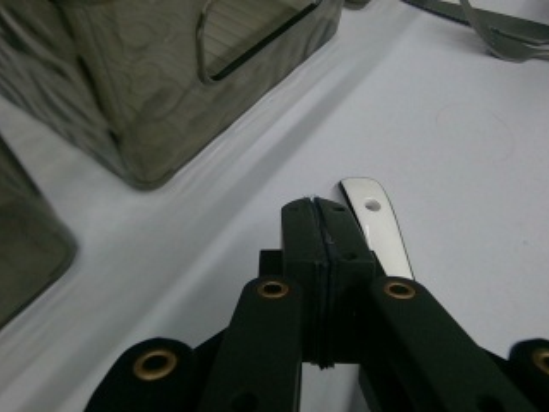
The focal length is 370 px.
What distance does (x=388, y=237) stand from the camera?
12.8cm

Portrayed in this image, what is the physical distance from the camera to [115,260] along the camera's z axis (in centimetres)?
13.1

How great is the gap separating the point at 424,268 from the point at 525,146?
93mm

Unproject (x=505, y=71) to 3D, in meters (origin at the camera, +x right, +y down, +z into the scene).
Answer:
(0.132, -0.077, 0.210)

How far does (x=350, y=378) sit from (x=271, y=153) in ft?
0.308

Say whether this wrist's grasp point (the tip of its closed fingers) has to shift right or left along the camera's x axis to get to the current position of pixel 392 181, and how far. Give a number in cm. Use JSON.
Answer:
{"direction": "right", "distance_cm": 3.9}

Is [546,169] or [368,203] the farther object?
[546,169]

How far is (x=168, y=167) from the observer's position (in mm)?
143

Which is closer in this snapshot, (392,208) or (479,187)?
(392,208)

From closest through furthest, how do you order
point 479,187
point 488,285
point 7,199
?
point 7,199, point 488,285, point 479,187

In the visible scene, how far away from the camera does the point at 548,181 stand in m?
0.168

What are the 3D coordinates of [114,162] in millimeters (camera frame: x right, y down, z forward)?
(-59, -16, 138)

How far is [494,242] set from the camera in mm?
147

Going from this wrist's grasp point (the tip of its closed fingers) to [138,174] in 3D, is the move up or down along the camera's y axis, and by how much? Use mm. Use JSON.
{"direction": "up", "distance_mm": 19}

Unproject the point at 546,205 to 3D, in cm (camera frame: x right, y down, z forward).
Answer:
(11.9, 0.0, 16.0)

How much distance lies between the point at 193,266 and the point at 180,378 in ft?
0.263

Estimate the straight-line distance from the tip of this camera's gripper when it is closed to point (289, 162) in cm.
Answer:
5.4

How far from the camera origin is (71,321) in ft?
0.389

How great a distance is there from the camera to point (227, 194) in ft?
0.489

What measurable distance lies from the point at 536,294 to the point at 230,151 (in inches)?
5.19

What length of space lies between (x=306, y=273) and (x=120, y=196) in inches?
3.77

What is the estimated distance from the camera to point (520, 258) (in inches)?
5.69

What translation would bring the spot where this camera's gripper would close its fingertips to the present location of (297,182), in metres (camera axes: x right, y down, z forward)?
(-0.002, -0.017, 0.042)

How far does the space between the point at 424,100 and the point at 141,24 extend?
0.147 meters

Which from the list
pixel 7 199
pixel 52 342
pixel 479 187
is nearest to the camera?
pixel 7 199

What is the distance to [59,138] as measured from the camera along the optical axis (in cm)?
15.6

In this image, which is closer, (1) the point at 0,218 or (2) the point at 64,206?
(1) the point at 0,218
